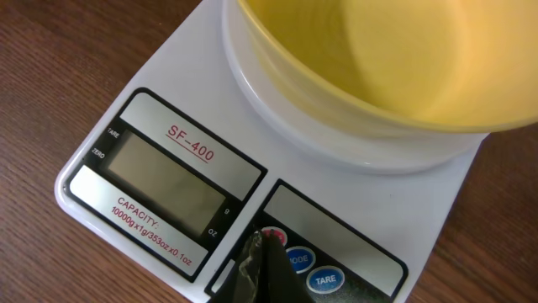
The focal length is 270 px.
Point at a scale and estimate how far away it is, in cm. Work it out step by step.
Location: (183, 176)
Endpoints: (116, 99), (424, 264)
Apparent size = sqrt((424 - 116)^2 + (264 - 99)^2) = 349 px
Physical size: about 15.2 cm
Depth = focal length * physical size / apparent size = 270 * 15.2 / 349 = 11.8 cm
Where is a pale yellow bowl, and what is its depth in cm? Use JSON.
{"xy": [395, 67], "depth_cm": 11.5}
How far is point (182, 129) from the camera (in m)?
0.119
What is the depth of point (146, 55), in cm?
14.7
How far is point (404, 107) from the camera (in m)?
0.109
